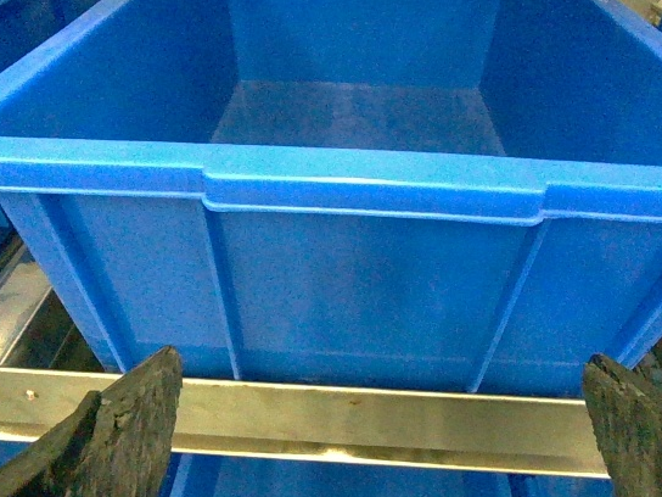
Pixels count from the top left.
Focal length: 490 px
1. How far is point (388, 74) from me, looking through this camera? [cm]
60.1 cm
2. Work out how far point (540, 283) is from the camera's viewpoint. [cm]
20.7 cm
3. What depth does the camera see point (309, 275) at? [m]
0.212 m
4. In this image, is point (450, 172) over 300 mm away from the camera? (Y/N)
N
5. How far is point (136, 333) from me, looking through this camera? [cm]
25.3 cm
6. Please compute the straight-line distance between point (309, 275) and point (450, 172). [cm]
7.8 cm
